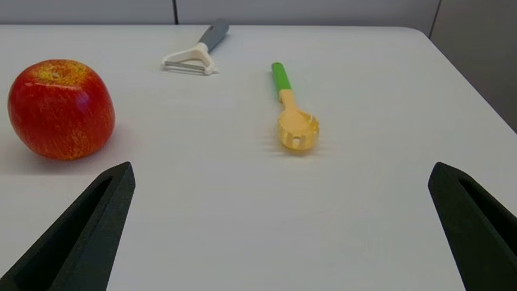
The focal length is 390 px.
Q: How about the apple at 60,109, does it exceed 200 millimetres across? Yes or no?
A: no
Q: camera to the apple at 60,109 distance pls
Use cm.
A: 31.1
